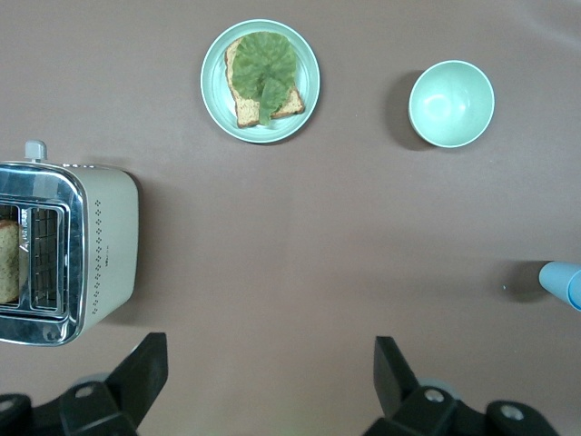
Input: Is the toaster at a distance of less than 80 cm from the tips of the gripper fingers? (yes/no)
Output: Yes.
